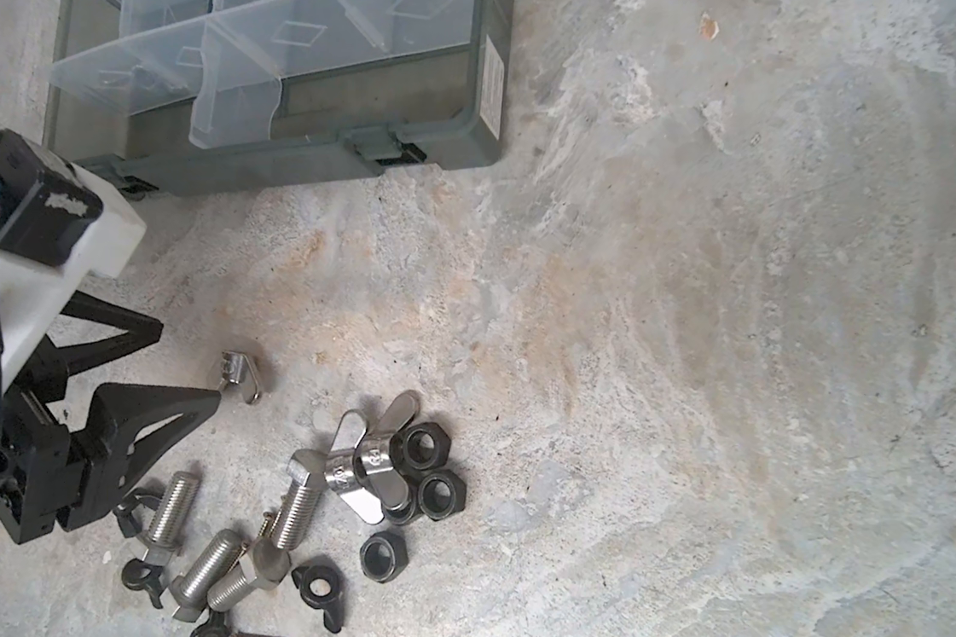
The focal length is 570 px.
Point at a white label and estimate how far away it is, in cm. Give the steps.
Location: (489, 105)
Edges: (488, 129), (495, 46)
Size in pixels = sqrt((495 - 488)**2 + (129 - 46)**2) = 83 px
Actual size ~ 3.6 cm
Distance = focal length * actual size / size in pixels = 570 * 3.6 / 83 = 24.7 cm
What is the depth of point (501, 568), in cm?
27.0
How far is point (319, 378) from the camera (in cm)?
32.2
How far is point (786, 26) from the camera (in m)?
0.240
